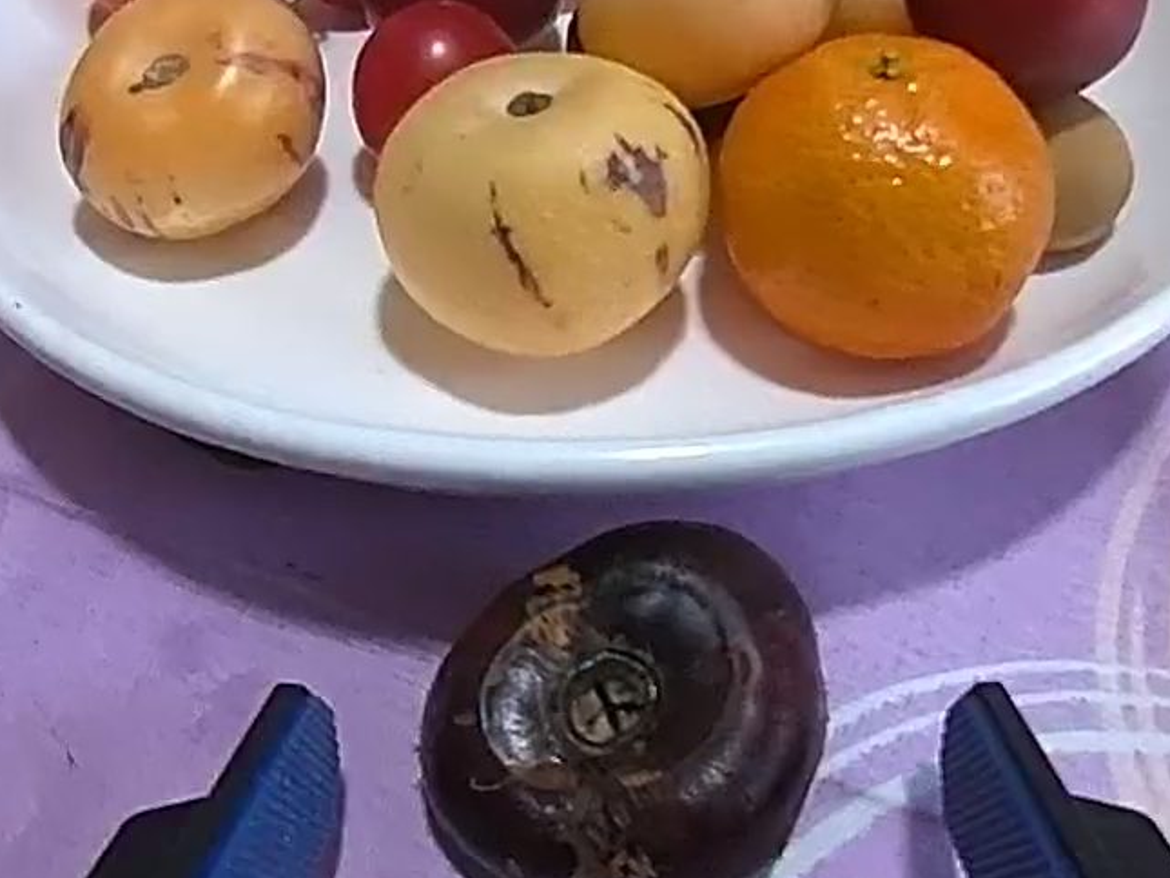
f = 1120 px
[request] How wide must the gripper open to fit around the round tan fruit located at (x=539, y=193)? Tell me briefly.
[reply] It's about 1.8 inches across.
[request] Is the white plate farther from the camera than the dark fruit located at (x=630, y=717), or is it the other way around? Tell me briefly.
[reply] The white plate, by depth.
